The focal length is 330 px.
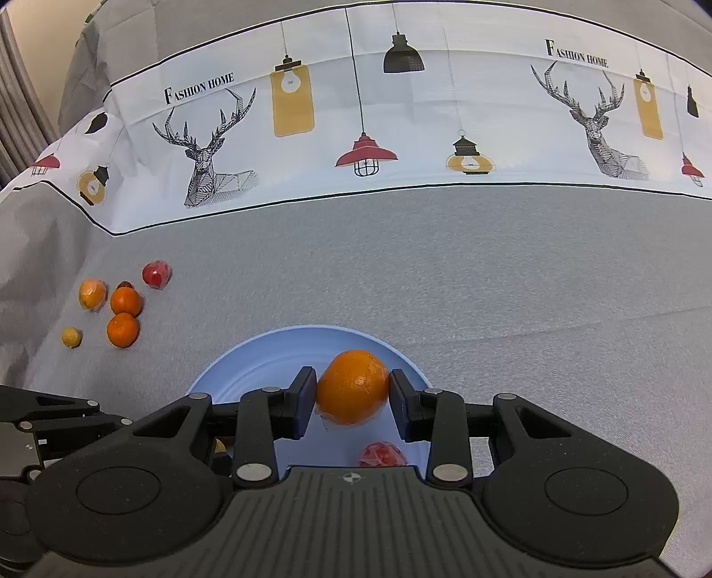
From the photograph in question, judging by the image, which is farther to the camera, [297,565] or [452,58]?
[452,58]

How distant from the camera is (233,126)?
1.459 ft

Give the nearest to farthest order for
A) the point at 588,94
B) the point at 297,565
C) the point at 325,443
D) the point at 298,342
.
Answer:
the point at 297,565
the point at 325,443
the point at 298,342
the point at 588,94

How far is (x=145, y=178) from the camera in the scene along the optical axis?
48.4cm

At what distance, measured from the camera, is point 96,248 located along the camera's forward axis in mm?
405

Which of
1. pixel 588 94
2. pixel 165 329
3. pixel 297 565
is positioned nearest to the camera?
pixel 297 565

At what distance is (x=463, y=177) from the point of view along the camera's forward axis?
1.252ft

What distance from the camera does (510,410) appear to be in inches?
3.23

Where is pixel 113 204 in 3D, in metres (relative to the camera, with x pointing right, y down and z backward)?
(-0.410, -0.159, -0.444)

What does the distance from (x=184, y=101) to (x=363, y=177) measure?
34.3cm

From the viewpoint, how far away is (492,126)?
1.304 feet

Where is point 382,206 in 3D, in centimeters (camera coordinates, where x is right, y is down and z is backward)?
(3.3, -10.3, -36.6)

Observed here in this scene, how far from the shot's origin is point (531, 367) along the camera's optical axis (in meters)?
0.227

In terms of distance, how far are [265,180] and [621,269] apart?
45.8cm

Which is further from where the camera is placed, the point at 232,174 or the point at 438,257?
the point at 232,174

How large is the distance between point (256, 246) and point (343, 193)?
0.126m

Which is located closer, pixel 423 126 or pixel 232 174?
pixel 423 126

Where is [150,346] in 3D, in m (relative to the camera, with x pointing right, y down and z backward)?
(-0.209, 0.051, -0.294)

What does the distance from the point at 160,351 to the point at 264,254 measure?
15.1 centimetres

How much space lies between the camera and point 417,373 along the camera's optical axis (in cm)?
21.6

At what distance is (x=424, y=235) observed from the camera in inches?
12.96

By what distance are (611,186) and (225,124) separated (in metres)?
0.588

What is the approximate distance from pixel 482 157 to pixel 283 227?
0.277 m
